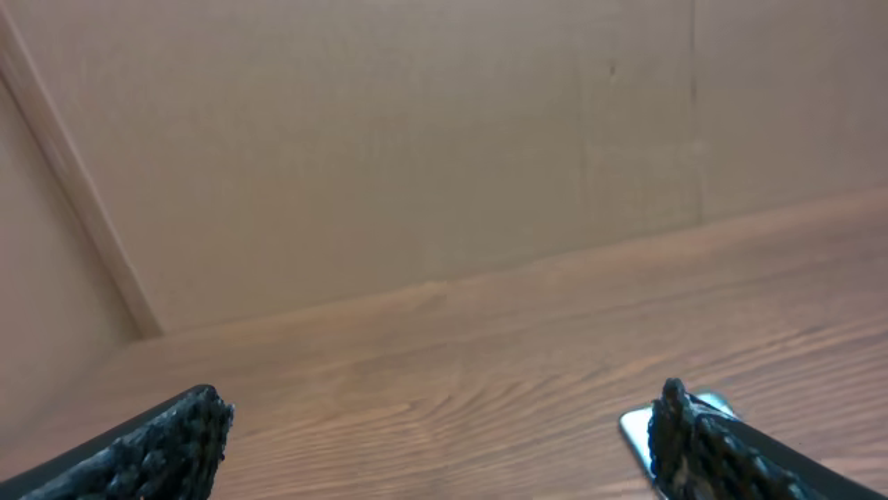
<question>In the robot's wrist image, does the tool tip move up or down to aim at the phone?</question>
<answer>down</answer>
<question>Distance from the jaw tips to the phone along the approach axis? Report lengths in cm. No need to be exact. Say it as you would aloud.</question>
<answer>seventeen centimetres</answer>
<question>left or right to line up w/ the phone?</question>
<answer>right</answer>
